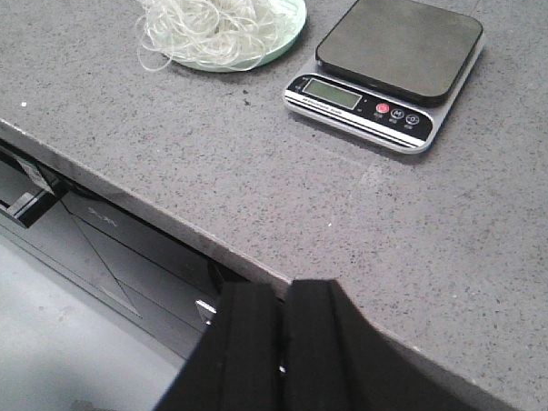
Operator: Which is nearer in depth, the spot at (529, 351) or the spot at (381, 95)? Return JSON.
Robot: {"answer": "spot at (529, 351)"}
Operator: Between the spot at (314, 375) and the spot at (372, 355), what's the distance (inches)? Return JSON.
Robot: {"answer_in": 0.4}
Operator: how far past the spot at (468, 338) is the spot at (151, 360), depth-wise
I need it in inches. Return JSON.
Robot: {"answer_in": 34.2}
